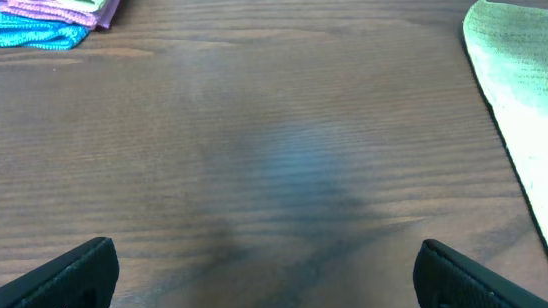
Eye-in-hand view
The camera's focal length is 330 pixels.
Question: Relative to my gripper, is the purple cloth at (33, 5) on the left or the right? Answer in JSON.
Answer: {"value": "left"}

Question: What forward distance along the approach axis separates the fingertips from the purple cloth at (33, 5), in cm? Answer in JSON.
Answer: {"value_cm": 20.7}

